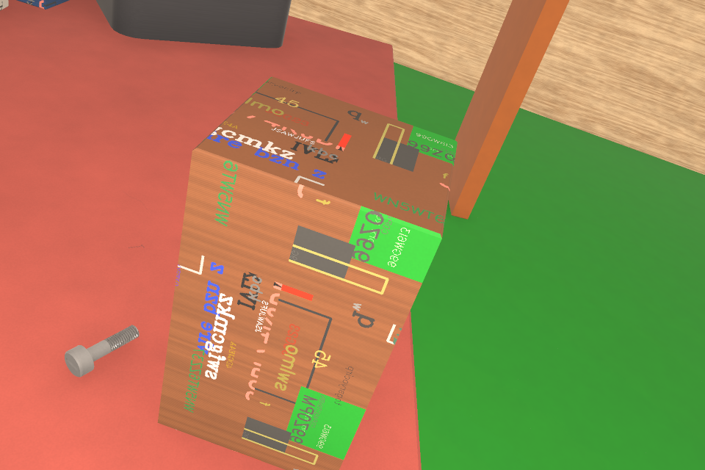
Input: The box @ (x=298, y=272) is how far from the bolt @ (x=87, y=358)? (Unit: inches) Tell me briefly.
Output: As the crow flies, the bolt @ (x=87, y=358) to the box @ (x=298, y=272) is 4.3 inches.
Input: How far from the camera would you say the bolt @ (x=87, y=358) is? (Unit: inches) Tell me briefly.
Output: In camera coordinates, the bolt @ (x=87, y=358) has a depth of 9.0 inches.
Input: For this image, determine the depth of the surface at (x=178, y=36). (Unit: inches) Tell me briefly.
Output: The surface at (x=178, y=36) lies at roughly 20.8 inches from the camera.
